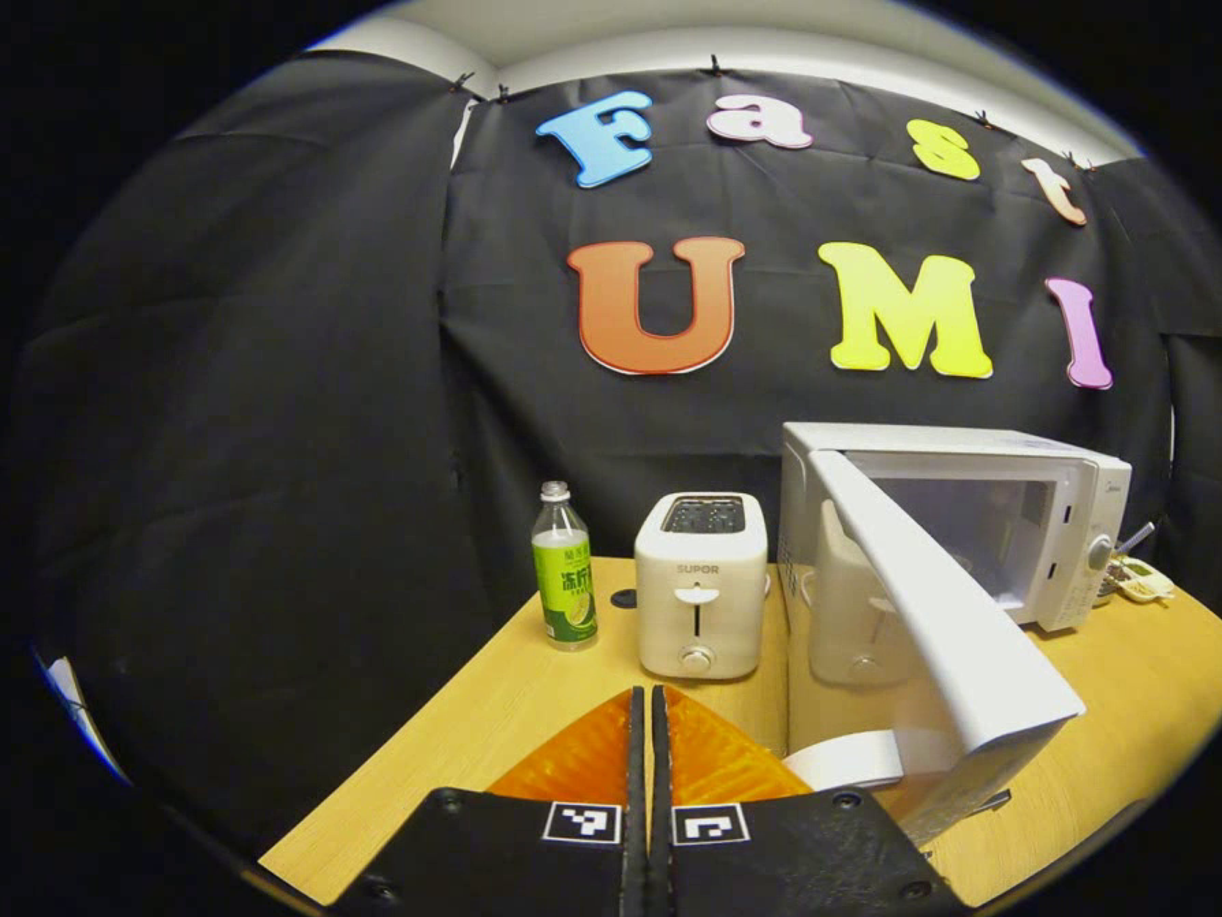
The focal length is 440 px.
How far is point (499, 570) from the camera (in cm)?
76.0
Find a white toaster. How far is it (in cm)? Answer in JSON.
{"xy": [700, 537], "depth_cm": 36.0}
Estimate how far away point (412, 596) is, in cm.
61.2
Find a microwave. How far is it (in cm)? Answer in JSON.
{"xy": [956, 678], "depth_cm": 7.8}
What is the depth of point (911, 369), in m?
0.636
